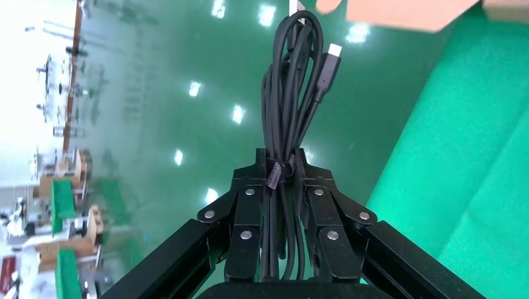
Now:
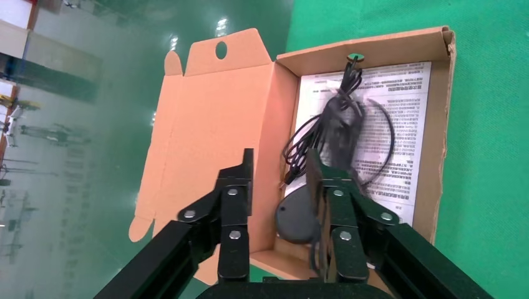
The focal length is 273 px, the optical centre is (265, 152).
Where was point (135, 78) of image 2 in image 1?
out of view
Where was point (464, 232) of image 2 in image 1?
out of view
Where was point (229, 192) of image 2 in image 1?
on the gripper
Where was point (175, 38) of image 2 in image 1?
out of view
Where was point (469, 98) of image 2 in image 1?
out of view
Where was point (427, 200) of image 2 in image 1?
out of view
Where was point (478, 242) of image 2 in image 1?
out of view
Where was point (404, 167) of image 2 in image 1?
out of view
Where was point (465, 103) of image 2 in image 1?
out of view
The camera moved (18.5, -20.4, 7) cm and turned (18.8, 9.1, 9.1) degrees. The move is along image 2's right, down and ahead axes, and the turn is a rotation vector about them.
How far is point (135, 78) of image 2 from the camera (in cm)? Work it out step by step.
In image 1: out of view, so can't triangulate
Depth by eye ≈ 59.7 cm
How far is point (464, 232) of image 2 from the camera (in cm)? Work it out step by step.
In image 1: out of view, so can't triangulate
Depth by eye ≈ 21.8 cm
